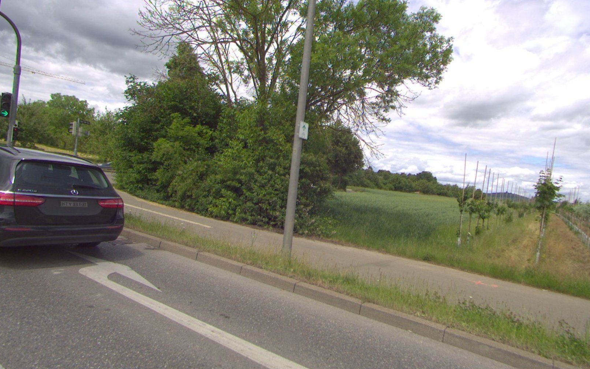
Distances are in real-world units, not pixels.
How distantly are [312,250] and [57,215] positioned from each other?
21.8 ft

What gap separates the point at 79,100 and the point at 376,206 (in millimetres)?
60842

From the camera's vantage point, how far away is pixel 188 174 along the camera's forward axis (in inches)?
553

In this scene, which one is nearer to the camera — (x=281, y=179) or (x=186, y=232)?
(x=186, y=232)

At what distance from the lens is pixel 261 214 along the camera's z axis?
1347 centimetres

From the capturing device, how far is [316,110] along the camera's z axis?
17082 mm

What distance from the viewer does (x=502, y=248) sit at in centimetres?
1614

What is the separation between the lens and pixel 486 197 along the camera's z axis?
692 inches

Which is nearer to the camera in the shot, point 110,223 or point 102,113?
point 110,223

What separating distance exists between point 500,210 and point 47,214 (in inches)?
928

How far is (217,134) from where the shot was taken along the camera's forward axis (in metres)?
17.9

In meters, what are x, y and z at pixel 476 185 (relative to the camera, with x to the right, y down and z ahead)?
(7.64, 0.05, 14.72)

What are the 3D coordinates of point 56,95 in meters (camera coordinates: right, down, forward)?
(-41.21, -14.84, 65.28)

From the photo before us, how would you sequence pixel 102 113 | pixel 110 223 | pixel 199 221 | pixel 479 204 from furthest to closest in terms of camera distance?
pixel 102 113 → pixel 479 204 → pixel 199 221 → pixel 110 223

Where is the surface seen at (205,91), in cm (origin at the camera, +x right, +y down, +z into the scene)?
(-451, -454, 1862)

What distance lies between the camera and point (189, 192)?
47.9 ft

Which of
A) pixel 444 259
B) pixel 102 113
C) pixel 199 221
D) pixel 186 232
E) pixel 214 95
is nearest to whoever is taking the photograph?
pixel 186 232

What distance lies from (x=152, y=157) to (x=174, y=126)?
2329 millimetres

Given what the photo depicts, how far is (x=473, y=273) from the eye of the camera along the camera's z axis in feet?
33.2

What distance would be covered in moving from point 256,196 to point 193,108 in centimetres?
686

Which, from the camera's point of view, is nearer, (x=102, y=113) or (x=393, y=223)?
(x=393, y=223)

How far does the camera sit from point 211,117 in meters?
17.6

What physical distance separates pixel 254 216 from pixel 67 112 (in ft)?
205
